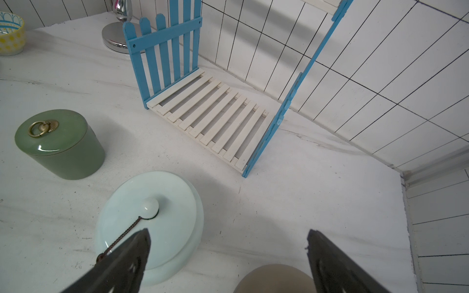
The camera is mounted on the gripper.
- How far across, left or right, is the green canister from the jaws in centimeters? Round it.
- 25cm left or so.
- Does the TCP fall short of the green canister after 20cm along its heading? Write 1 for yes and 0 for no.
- 0
